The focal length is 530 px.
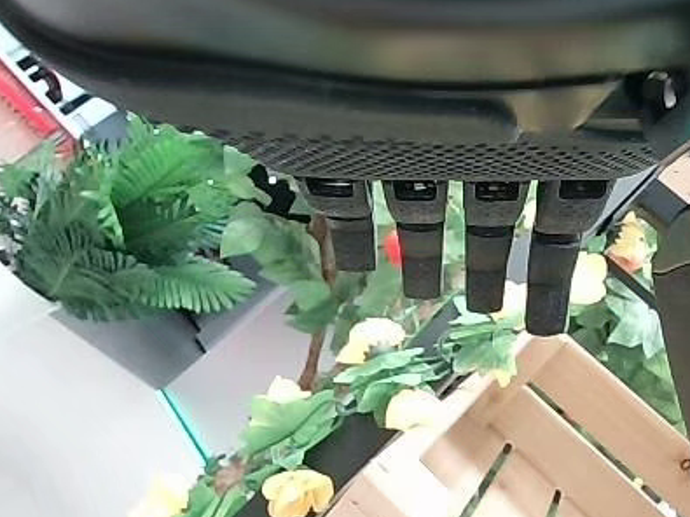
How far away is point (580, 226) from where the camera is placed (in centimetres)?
13.0

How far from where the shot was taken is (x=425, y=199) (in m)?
0.135

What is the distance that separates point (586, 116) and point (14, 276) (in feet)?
5.242

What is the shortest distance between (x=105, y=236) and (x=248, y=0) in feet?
4.503

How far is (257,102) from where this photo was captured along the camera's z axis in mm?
60

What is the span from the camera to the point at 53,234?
1422 millimetres

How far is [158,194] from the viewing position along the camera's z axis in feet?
4.457

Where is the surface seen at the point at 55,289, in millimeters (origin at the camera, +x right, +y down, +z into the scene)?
(-678, 86, 1425)

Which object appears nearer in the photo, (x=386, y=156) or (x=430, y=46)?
(x=430, y=46)

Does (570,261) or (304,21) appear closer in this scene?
(304,21)

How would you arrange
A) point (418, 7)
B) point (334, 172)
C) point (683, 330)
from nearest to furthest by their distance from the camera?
1. point (418, 7)
2. point (683, 330)
3. point (334, 172)

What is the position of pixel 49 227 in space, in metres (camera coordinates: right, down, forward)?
(-0.678, -0.057, 1.426)

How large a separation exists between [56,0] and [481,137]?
41mm

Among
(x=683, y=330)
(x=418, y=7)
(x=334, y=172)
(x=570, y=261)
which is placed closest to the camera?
(x=418, y=7)

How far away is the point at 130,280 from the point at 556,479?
1110mm

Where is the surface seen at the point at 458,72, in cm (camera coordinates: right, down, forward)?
(1.1, -1.7, 5.2)

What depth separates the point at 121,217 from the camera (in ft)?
4.418

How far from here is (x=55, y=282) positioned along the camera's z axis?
1.420m

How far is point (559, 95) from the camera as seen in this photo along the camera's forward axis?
0.053m

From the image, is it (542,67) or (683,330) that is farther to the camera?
(683,330)

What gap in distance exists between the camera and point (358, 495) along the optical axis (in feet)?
0.669

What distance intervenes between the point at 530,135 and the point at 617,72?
0.013m
